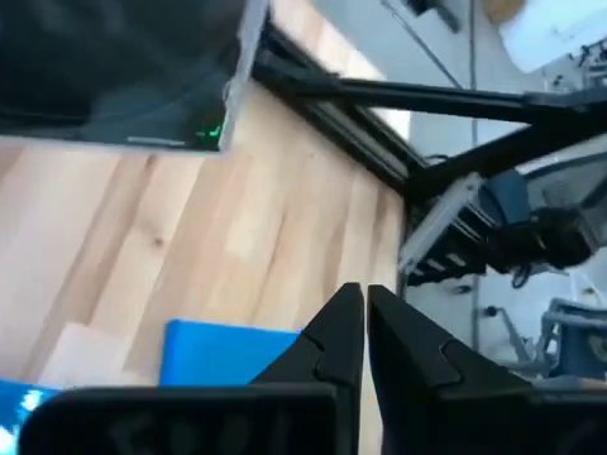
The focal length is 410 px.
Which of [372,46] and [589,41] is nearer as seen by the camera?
[372,46]

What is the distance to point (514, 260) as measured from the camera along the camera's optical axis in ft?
2.153

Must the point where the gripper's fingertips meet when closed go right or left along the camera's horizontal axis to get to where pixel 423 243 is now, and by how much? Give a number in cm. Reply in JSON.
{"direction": "right", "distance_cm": 13.5}

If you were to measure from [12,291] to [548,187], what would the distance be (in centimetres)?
235.3

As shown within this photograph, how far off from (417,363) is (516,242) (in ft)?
2.176

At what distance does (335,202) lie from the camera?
1.527 feet

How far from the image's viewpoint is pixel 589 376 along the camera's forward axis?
187.9 centimetres

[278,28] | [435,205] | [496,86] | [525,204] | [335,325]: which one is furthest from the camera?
[496,86]

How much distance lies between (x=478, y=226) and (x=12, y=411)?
2.022ft

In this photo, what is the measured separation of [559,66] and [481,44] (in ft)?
6.752

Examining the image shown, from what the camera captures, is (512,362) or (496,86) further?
(496,86)

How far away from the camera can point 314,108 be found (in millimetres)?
460

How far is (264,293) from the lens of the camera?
14.64 inches

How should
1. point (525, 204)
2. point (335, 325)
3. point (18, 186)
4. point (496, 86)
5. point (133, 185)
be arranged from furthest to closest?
1. point (496, 86)
2. point (525, 204)
3. point (133, 185)
4. point (18, 186)
5. point (335, 325)

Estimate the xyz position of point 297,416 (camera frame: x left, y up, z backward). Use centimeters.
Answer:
(0.0, -1.6, -3.5)

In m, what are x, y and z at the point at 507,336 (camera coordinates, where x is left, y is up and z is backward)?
(-1.247, -0.667, -2.406)

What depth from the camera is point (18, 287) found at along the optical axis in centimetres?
25.8

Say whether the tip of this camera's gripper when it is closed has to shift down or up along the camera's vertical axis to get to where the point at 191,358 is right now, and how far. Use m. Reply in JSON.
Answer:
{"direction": "down", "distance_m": 0.076}

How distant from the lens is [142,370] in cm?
29.0

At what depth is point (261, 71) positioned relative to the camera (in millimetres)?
420

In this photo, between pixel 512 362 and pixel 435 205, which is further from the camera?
pixel 512 362

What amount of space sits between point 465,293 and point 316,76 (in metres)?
2.089

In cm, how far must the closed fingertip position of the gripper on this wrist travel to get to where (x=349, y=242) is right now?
35.8

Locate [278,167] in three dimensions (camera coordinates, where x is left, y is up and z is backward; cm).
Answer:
(2.5, 6.2, -42.4)

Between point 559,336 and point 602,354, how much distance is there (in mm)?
282

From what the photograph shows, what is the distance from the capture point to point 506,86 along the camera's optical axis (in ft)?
11.634

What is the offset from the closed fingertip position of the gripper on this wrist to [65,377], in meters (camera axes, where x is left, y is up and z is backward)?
(0.164, -0.073, -0.152)
